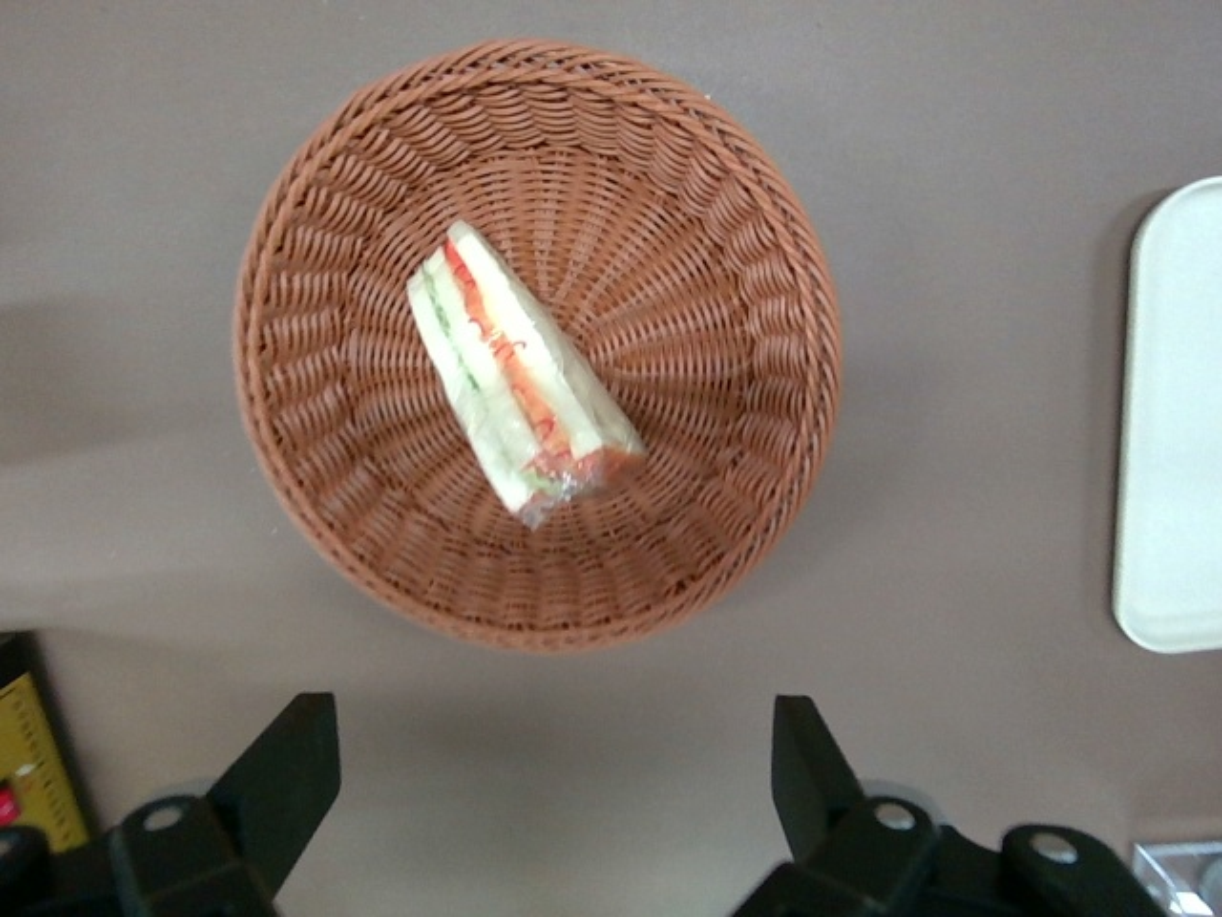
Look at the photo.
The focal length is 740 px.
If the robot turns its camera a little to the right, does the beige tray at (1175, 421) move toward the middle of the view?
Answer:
Yes
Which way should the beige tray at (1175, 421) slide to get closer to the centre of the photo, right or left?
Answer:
Left
